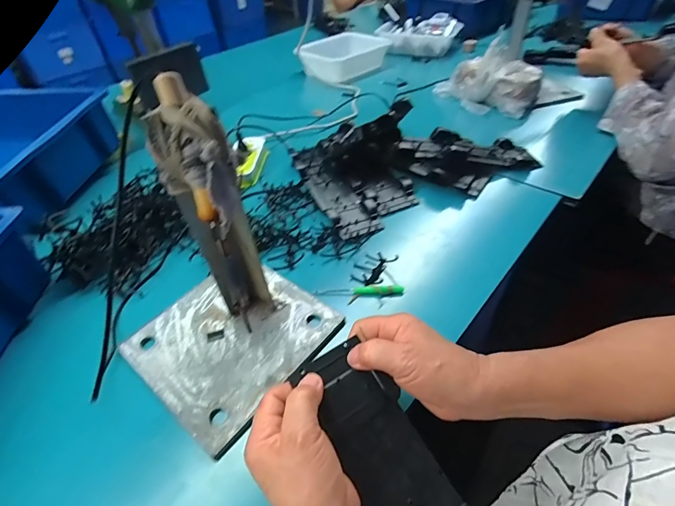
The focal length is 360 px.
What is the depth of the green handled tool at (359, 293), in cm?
46.5
